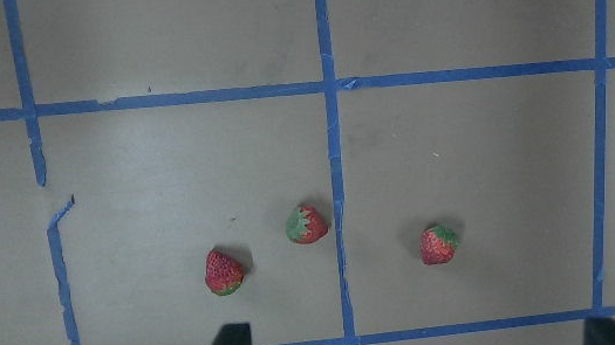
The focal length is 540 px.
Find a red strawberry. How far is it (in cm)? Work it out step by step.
Pixel: (224, 273)
Edges: (207, 267), (240, 284)
Apparent span = sqrt((240 - 207)^2 + (284 - 267)^2) = 37 px
Actual span ≈ 3.1 cm
Distance from the camera = focal length * actual span / apparent span = 540 * 3.1 / 37 = 45.2 cm
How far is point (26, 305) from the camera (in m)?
0.47
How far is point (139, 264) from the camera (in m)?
0.47
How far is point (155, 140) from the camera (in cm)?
44.9
